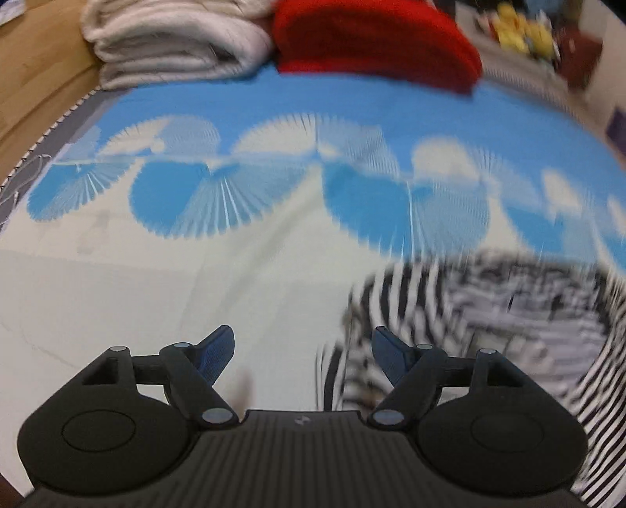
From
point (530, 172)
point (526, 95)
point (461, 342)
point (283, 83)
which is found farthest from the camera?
point (526, 95)

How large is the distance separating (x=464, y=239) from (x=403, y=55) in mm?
576

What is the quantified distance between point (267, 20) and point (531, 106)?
1026 mm

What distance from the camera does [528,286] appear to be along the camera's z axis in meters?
0.309

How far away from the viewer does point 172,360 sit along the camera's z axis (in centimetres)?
8.6

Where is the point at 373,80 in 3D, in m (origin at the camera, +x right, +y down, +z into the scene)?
(0.185, -0.510, 0.685)

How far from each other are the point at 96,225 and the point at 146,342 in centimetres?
22.4

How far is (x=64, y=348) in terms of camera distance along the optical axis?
0.806ft

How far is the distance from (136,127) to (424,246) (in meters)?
0.629

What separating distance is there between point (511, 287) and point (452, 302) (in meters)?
0.103

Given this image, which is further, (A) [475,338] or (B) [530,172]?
(B) [530,172]

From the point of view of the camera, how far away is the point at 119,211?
0.370 meters

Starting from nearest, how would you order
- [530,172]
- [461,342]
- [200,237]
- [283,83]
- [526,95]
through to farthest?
[461,342], [200,237], [530,172], [283,83], [526,95]

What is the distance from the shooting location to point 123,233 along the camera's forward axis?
1.137ft

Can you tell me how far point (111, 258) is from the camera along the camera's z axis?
322mm

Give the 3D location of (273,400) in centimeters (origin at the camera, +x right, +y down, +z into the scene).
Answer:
(-3.0, 12.4, 24.0)

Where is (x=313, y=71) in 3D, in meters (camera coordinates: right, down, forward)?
(0.016, -0.524, 0.675)

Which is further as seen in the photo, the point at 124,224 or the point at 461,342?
the point at 124,224

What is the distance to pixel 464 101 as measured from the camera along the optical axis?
26.53 inches

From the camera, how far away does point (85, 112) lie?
2.004 ft

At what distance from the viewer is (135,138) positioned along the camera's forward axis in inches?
19.37

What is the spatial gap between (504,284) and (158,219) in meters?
0.468
